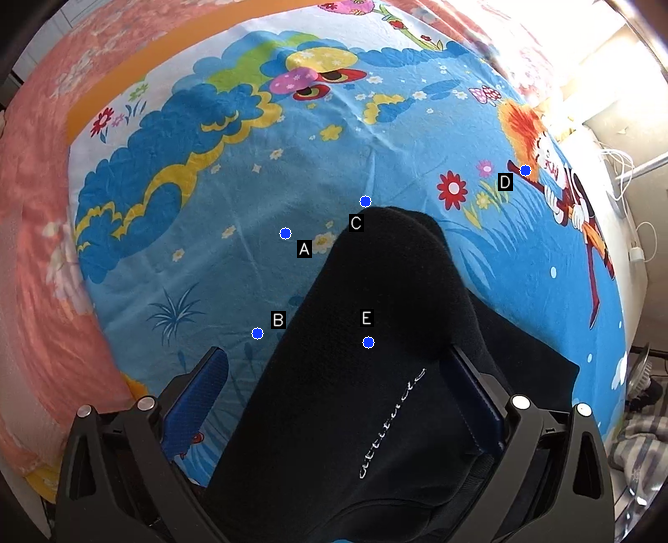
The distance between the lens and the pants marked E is 0.097 m.
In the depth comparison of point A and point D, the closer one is point A.
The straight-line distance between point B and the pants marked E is 0.115 m.
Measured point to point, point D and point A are 0.280 m apart.
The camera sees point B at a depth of 0.185 m.
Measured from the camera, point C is 0.200 m away.
